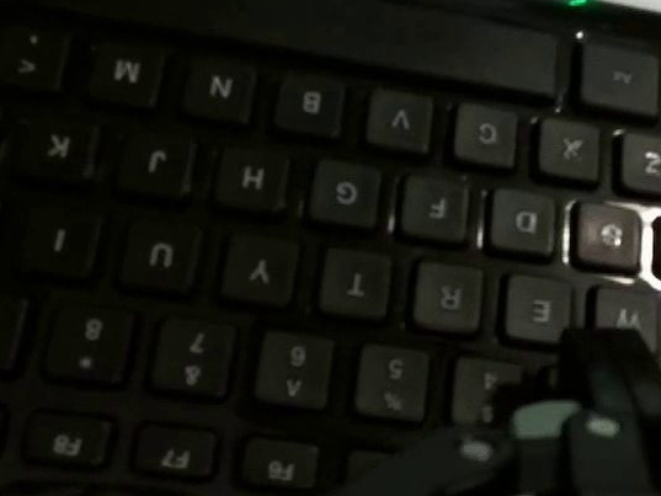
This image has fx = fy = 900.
Prompt: What's the camera depth reading for the keyboard at column 254, row 180? (Unit: millimeters) Digits only.
Response: 187

Prompt: In this image, is the surface at column 367, row 203 over 100 mm away from the camera? (Y/N)
Response: Y

Prompt: The surface at column 341, row 158 — depth? (Unit: millimeters) Digits only.
Response: 192

Prompt: Please report the distance between the lens and the surface at column 224, row 347. (Unit: millimeters) Digits only.
Response: 174

Prompt: Please identify which of the surface at column 585, row 16 and the surface at column 257, row 328 is nearest the camera.
Response: surface at column 257, row 328

Prompt: Let me check the distance from the surface at column 585, row 16 to the keyboard at column 254, row 180. (Unit: millimeters) Digits only.
Response: 88

